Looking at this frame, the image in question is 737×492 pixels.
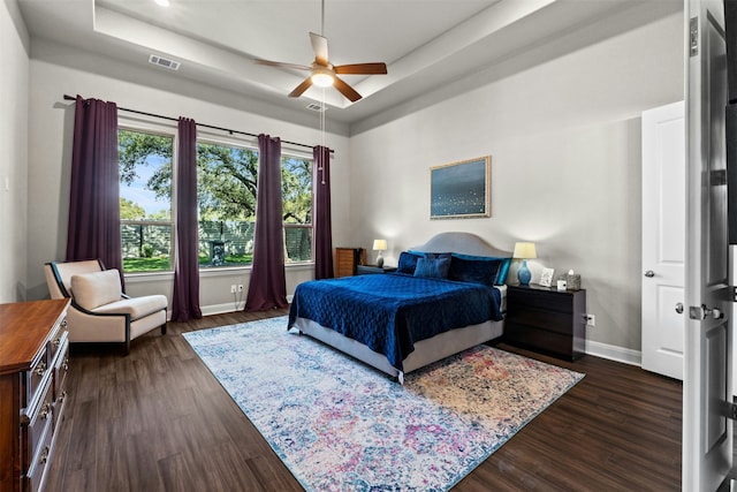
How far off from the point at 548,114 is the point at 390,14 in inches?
83.3

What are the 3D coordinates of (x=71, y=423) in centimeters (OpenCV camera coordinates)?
(-191, 114, 213)

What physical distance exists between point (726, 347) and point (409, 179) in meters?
4.38

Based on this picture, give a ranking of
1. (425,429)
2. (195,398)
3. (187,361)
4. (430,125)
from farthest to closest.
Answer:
1. (430,125)
2. (187,361)
3. (195,398)
4. (425,429)

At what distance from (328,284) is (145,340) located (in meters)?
2.23

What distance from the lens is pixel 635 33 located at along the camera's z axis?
3.14 meters

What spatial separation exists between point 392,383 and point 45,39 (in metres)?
5.33

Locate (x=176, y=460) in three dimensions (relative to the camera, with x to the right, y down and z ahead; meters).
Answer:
(-1.05, 1.17, 1.81)

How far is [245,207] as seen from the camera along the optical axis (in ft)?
17.9

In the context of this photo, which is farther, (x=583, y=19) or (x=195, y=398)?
(x=583, y=19)

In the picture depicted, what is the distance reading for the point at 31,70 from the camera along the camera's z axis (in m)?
3.73

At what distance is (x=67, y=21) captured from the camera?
3.47m

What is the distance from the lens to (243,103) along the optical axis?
209 inches

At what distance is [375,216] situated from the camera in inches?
242

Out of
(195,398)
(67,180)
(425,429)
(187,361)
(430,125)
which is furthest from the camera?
(430,125)

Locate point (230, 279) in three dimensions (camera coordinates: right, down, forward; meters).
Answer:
(-2.18, 0.53, 5.25)

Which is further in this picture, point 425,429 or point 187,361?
point 187,361

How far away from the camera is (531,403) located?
7.87 feet

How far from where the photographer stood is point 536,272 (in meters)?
3.89

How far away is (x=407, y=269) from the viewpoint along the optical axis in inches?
187

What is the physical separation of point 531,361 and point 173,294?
15.1 ft

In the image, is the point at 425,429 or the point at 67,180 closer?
the point at 425,429

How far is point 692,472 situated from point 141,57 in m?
6.00
